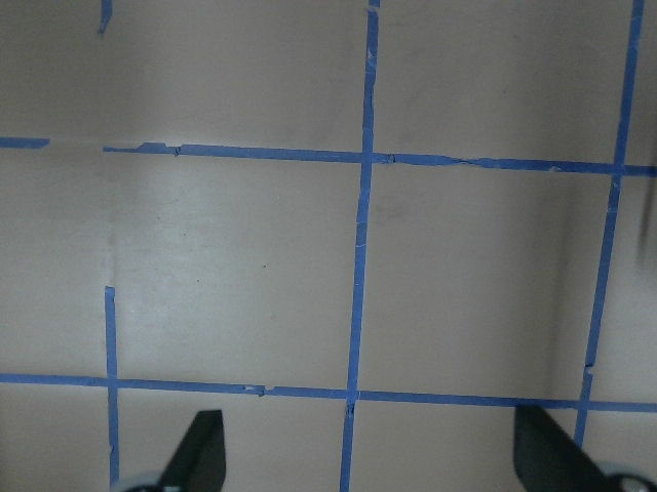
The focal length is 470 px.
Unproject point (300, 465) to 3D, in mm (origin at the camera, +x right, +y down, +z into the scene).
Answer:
(-36, 237, 504)

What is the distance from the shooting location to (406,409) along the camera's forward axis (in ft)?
1.616

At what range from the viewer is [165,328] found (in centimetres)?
48.0

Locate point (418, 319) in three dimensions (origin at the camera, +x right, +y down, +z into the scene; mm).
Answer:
(85, 77, 477)

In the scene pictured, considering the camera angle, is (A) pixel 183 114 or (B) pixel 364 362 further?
(B) pixel 364 362

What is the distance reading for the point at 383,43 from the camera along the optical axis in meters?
0.435

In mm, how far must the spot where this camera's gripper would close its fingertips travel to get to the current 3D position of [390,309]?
319

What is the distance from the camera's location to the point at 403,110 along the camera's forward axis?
444 mm

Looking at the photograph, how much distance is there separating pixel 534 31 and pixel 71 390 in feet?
1.890

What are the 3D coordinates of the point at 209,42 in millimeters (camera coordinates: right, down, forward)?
(-114, -185, 436)

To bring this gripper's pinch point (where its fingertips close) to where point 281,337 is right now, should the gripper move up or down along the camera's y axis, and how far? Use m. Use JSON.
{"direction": "down", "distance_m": 0.036}

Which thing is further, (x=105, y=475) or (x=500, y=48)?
(x=105, y=475)

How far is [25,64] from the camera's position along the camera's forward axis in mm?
439

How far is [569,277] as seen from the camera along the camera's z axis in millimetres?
469

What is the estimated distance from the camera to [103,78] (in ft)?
1.448

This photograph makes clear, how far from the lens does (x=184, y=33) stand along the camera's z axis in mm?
435

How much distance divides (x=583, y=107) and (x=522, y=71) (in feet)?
0.222

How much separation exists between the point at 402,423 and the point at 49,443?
0.375 meters

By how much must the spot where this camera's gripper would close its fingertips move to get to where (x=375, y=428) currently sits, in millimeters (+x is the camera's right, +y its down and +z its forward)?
(32, 135, 337)

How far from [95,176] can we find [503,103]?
15.48 inches

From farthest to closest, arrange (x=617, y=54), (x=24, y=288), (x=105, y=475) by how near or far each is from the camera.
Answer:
(x=105, y=475) > (x=24, y=288) > (x=617, y=54)

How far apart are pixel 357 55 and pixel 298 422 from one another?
0.371 m

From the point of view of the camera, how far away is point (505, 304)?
47.4cm

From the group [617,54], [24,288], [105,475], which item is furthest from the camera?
[105,475]

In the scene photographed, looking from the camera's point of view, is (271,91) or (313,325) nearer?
(271,91)

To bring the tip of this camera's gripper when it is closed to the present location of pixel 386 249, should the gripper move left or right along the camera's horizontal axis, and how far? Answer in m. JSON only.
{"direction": "right", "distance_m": 0.041}

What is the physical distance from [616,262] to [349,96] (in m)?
0.307
